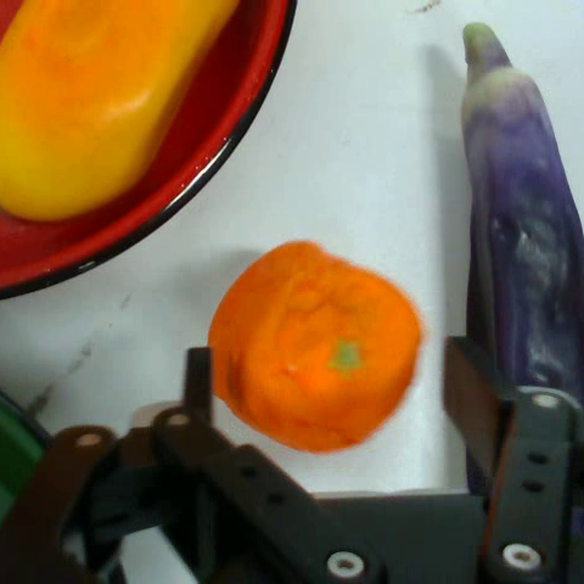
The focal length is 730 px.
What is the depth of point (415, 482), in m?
0.25
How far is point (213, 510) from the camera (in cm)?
11.6
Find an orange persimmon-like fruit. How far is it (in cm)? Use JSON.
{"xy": [314, 340], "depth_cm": 18.8}
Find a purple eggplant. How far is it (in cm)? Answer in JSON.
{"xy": [533, 316], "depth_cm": 20.4}
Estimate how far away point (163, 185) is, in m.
0.21
